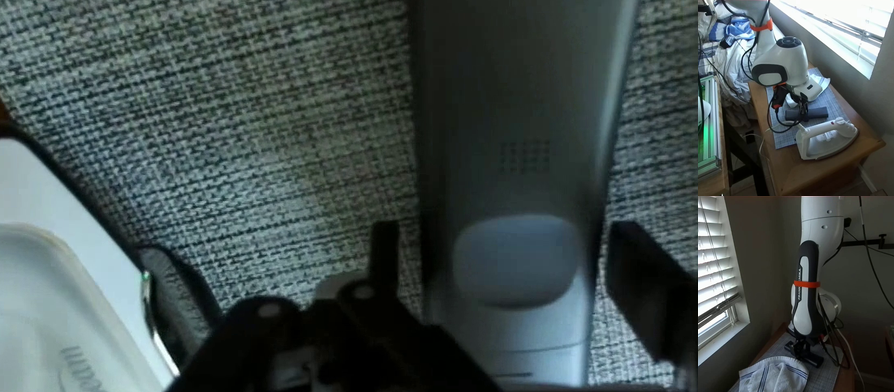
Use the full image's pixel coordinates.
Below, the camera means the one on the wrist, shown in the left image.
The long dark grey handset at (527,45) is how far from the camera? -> 11.6 centimetres
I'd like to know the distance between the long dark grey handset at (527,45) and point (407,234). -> 7.4 centimetres
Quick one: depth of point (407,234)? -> 17.4 centimetres
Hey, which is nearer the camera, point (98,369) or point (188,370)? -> point (188,370)
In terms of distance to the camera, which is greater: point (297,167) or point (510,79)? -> point (297,167)
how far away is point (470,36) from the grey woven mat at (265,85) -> 6.2 centimetres
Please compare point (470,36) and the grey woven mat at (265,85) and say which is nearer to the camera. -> point (470,36)
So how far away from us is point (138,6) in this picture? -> 15.1 centimetres
